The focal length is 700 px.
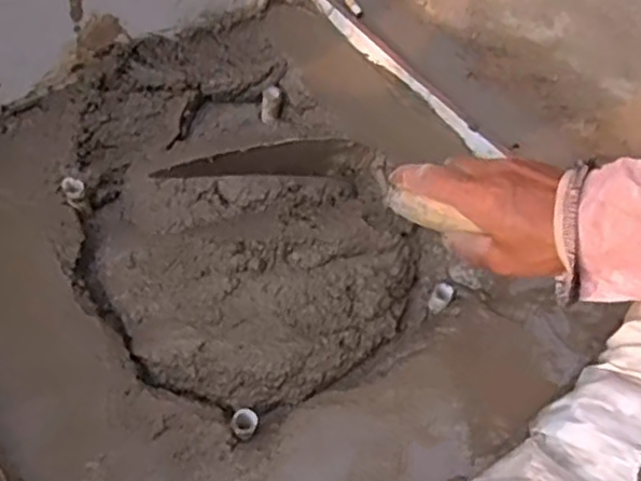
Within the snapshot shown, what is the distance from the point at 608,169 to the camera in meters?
0.432

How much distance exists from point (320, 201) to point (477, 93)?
0.673 ft

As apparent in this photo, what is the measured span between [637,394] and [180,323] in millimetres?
340

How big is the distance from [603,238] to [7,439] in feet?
1.392

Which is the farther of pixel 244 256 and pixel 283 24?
pixel 283 24

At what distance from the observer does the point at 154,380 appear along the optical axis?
21.61 inches

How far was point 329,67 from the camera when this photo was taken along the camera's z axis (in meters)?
0.709

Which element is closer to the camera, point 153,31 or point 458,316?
point 458,316

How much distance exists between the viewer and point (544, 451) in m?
0.466

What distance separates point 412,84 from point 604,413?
1.162ft

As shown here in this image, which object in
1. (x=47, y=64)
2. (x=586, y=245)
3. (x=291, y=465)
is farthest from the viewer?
(x=47, y=64)

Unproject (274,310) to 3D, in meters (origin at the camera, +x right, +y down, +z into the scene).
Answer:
(-0.036, 0.055, 0.552)

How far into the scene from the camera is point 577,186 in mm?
428

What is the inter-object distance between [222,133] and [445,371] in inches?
12.57

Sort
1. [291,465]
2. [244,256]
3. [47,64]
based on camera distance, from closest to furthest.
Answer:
1. [291,465]
2. [244,256]
3. [47,64]

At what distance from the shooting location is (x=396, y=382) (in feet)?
1.790

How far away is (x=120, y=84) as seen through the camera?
67.5cm

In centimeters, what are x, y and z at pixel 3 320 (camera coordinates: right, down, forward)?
(-24.6, 6.2, 54.7)

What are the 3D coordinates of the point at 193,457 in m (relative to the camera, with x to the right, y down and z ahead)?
(-0.091, 0.156, 0.505)

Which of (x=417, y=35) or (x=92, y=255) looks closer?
(x=92, y=255)

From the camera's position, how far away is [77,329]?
54.9 centimetres

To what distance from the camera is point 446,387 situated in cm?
54.5

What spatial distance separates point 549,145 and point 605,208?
27.2 cm
